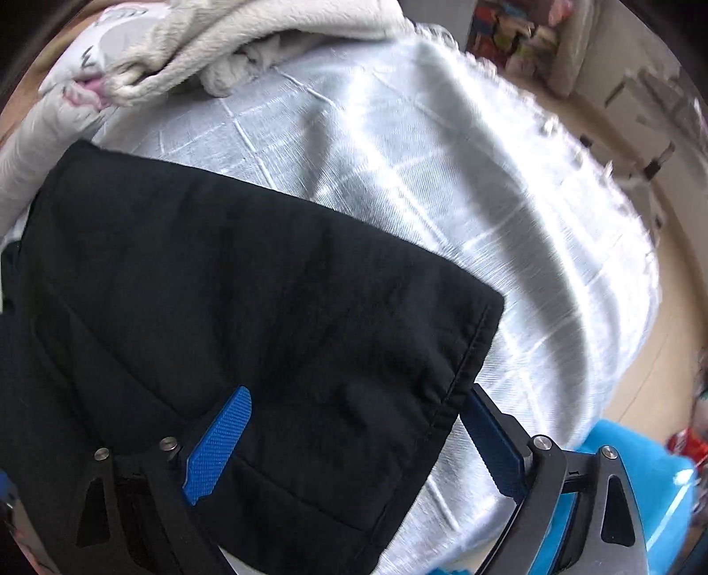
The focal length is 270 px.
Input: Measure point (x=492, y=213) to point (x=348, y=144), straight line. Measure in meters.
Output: about 0.111 meters
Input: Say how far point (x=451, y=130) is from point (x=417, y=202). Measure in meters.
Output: about 0.086 meters
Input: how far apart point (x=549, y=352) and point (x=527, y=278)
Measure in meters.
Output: about 0.050 meters
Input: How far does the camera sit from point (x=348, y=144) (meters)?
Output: about 0.169 meters
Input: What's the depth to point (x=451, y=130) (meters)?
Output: about 0.175 meters
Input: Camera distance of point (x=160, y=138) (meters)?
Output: about 0.200 meters
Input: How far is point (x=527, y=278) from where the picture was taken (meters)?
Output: about 0.149 meters
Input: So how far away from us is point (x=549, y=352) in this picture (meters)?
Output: about 0.140 meters
